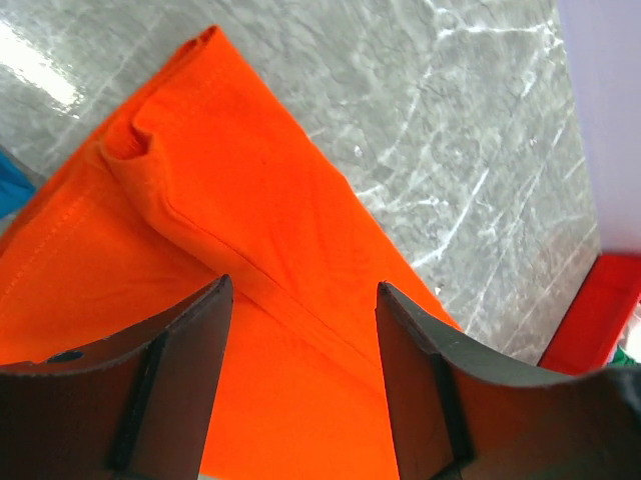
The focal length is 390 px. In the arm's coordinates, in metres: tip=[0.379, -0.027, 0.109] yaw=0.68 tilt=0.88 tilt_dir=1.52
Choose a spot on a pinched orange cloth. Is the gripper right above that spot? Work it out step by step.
Pinched orange cloth: pixel (198, 184)
Where the gripper would land: (212, 242)
Error right in the picture ~ -0.005 m
Error up in the picture ~ 0.032 m
Picture right, in the arm's axes = (cos(yaw), sin(yaw)) = (cos(0.68), sin(0.68)) = (0.778, 0.629)
Picture up, in the arm's axes = (-sin(yaw), cos(yaw)) = (-0.629, 0.778)
Move = error right * picture right + error up * picture up = -0.005 * (0.778, 0.629) + 0.032 * (-0.629, 0.778) = (-0.024, 0.022) m
New position = tip + move = (0.379, -0.027) + (-0.024, 0.022) = (0.355, -0.005) m
Length of the move = sqrt((-0.024)**2 + 0.022**2) = 0.033 m
Lined up (within 0.02 m)? 0.033 >= 0.02, so no
